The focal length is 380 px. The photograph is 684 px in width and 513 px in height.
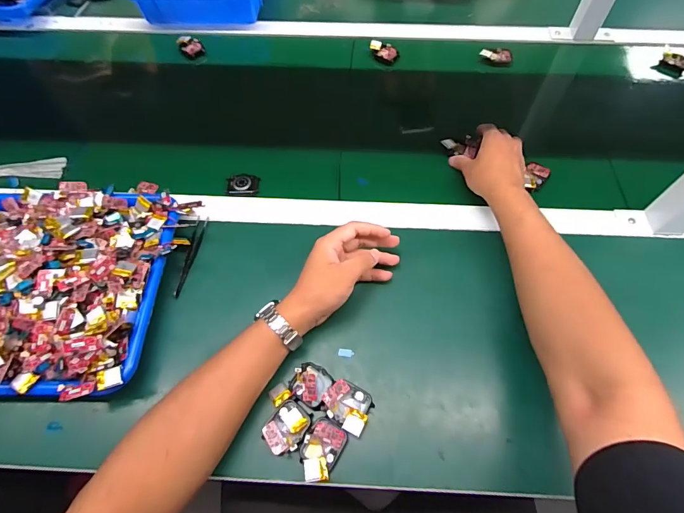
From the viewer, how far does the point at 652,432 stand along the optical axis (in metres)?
0.261

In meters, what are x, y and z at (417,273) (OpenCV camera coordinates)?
(0.093, 0.021, 0.464)

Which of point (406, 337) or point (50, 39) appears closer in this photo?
point (406, 337)

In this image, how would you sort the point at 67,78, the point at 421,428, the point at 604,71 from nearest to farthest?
the point at 421,428 < the point at 604,71 < the point at 67,78

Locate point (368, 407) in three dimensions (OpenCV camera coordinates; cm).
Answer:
(2.8, 15.7, 40.3)

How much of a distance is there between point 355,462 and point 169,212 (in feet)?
1.201

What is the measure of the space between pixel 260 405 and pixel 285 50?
0.642m

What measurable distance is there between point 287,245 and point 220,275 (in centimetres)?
8.9

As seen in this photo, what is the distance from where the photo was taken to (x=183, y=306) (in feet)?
1.553

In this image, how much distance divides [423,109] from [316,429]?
97.1 cm

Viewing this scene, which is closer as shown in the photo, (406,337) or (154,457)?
(154,457)

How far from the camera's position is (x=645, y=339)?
0.459 m

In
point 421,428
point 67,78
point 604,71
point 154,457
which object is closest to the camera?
point 154,457

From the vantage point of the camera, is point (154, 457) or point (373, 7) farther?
point (373, 7)

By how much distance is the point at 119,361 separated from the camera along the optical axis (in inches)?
16.40

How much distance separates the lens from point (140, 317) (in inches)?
17.20

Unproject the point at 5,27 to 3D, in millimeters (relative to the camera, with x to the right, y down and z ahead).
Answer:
(-667, -456, 775)

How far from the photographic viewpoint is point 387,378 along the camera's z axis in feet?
1.390

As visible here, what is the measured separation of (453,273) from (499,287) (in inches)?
2.10

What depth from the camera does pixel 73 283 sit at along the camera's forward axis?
1.364ft

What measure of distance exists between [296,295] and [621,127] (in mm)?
764

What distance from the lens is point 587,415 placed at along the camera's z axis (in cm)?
29.4

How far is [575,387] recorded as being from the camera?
313 millimetres
